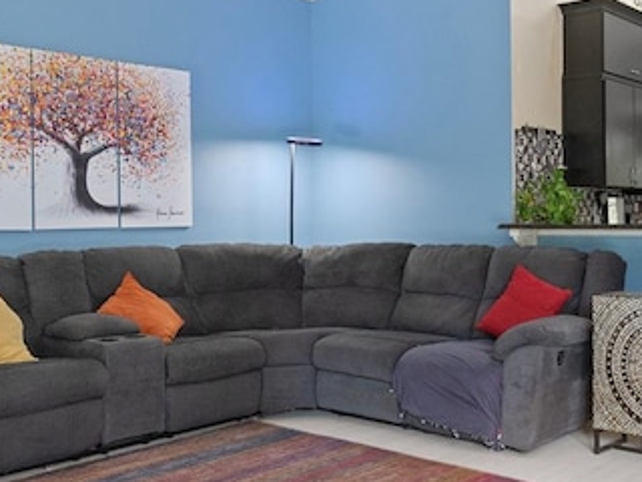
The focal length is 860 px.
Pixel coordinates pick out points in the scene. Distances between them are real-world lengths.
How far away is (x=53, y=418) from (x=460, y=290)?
7.39 ft

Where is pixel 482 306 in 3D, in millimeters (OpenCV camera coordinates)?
(920, 372, 4823)

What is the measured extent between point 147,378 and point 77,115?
1.73 meters

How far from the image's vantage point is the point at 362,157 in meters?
6.25

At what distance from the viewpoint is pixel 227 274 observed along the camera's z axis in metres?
5.44

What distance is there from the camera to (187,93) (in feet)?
18.9

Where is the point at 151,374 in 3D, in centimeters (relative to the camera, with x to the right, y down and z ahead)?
(-82, 66, 438)

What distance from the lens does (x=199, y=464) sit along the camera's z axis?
13.3ft

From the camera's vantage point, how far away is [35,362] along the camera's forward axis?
4126 mm

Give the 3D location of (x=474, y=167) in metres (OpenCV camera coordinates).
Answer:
(1.00, -0.48, 5.52)

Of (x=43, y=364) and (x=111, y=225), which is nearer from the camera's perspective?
(x=43, y=364)

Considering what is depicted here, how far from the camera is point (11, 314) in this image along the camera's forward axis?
14.2 ft

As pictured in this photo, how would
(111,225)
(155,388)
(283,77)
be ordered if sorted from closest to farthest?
(155,388)
(111,225)
(283,77)

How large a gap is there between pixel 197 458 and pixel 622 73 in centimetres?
374

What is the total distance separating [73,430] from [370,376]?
147 cm

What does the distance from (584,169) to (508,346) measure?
2.08 meters

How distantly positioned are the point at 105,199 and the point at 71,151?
34 centimetres

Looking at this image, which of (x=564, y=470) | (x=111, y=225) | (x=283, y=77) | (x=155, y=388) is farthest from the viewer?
(x=283, y=77)

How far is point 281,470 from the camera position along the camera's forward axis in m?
3.90

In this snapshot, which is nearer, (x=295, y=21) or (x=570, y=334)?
(x=570, y=334)

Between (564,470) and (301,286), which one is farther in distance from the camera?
(301,286)

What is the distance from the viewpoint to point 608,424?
3862 mm

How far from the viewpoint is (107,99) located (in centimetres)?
534
